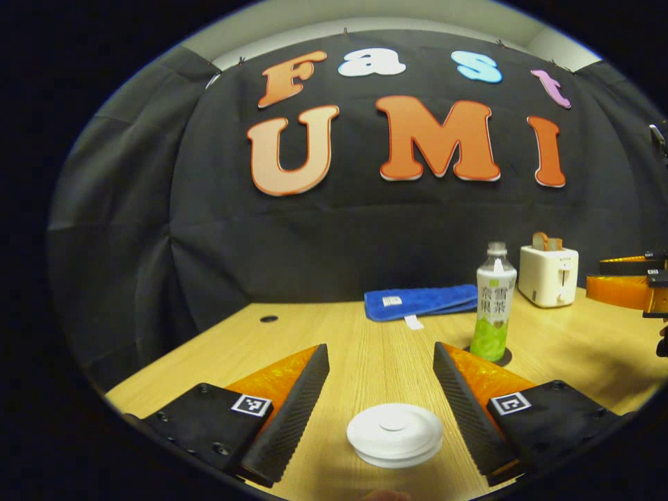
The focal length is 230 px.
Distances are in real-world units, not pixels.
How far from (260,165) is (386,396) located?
74.3cm

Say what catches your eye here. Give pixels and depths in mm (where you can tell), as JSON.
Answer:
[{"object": "wooden table", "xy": [377, 341], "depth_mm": 434}, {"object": "folded blue towel", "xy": [420, 303], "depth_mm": 552}, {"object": "water bottle", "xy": [495, 303]}, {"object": "white toaster", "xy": [548, 274], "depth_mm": 345}, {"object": "dark round coaster", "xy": [504, 360], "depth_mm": 245}, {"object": "white teacup lid", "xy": [395, 433]}]

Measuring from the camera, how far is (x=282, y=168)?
0.64 metres

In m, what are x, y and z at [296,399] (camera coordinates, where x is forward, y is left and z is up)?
(0.080, 0.022, -0.076)

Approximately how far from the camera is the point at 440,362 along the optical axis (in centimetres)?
11.6

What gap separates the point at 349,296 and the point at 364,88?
778mm

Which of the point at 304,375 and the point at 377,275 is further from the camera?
the point at 377,275

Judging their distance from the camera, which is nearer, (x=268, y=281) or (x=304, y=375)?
(x=304, y=375)

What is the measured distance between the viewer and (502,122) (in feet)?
1.39

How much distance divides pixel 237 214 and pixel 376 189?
0.45 metres

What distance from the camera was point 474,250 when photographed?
0.55 meters

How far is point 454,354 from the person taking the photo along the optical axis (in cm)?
10.9

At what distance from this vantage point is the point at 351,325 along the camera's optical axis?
1.751 feet

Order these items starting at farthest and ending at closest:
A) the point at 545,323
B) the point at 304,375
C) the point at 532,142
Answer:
the point at 532,142 → the point at 545,323 → the point at 304,375

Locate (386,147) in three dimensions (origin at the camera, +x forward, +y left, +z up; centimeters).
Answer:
(56.5, -13.7, 33.9)

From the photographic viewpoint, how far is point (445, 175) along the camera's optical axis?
1.741 ft

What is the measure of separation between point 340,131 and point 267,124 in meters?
0.26

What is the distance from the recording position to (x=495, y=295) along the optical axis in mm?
233
